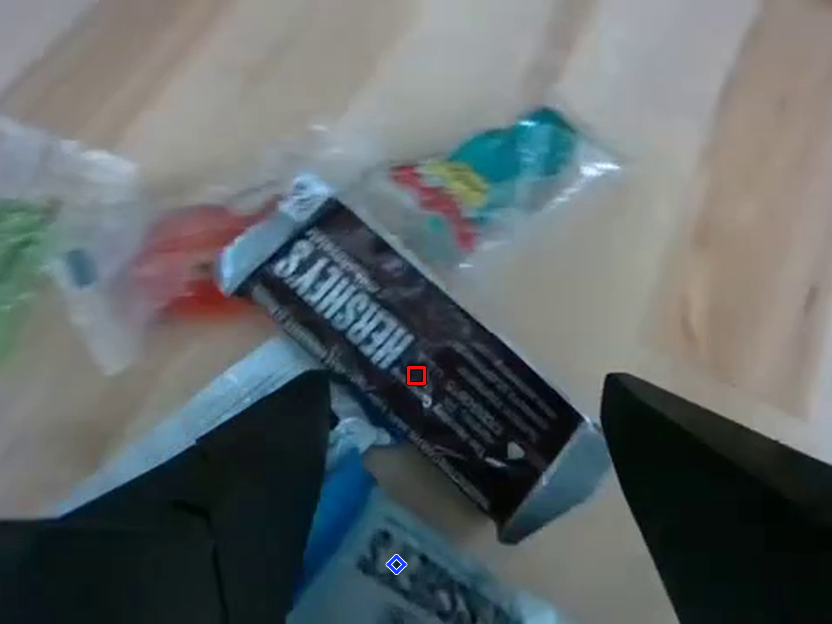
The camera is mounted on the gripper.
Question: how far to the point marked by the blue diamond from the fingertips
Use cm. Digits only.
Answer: 3.3

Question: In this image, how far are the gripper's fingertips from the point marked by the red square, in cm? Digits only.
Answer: 1.5

